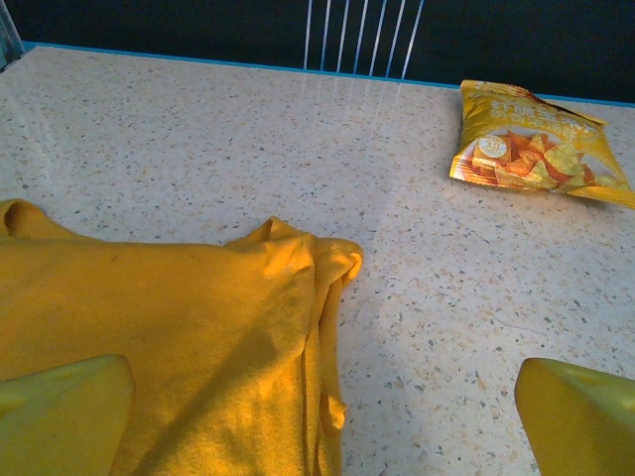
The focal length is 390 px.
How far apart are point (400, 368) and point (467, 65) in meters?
0.373

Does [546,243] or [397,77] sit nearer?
[546,243]

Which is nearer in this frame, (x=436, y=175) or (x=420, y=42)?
(x=436, y=175)

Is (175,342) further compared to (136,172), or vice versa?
(136,172)

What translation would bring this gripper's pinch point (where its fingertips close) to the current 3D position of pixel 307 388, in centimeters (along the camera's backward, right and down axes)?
(-6.0, -0.5, 2.6)

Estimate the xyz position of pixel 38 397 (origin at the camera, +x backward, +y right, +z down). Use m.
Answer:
(-0.070, -0.051, 0.029)

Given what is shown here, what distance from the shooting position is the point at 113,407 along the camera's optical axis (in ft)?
0.284

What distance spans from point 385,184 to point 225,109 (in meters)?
0.156

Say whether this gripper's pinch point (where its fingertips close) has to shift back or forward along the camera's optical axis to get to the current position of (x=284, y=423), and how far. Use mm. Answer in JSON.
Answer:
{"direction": "forward", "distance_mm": 50}

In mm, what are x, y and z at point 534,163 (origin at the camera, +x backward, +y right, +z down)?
(-282, 159, -55)

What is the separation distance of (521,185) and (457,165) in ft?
0.151

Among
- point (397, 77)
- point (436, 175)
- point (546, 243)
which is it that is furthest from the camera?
point (397, 77)

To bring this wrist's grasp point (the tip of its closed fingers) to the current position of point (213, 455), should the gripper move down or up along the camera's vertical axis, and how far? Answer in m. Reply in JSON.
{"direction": "down", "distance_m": 0.041}

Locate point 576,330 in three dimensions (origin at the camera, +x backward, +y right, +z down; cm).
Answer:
(-21.1, 14.3, 5.1)

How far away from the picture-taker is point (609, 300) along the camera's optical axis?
0.228 m

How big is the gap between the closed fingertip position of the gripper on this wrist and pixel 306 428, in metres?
0.064

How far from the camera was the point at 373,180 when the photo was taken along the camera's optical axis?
0.932 feet

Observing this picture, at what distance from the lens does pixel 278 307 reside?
17.1cm

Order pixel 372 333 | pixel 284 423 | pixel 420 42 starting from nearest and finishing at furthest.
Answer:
pixel 284 423
pixel 372 333
pixel 420 42

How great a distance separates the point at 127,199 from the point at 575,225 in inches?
12.09

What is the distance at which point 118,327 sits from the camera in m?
0.159

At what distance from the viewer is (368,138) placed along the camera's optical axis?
32.3cm

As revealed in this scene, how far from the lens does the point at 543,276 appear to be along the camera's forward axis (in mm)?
236

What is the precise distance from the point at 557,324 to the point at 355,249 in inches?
4.74

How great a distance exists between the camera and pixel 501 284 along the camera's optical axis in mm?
229

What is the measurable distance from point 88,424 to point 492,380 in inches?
6.83

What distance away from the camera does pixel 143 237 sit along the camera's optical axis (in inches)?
8.82
